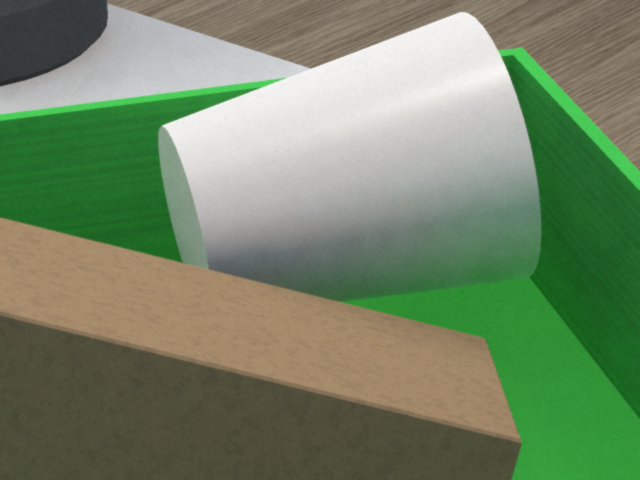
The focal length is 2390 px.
**Determine whether pixel 636,105 is positioned farther from the camera than the cup at 364,173. Answer yes or no.**
yes

**Depth difference? pixel 346,46 vs. pixel 205,138.**
In this image, pixel 346,46 is behind pixel 205,138 by roughly 2340 millimetres.

**Tell me whether pixel 634,10 is closer to the camera than pixel 305,237. Answer yes or no.**
no

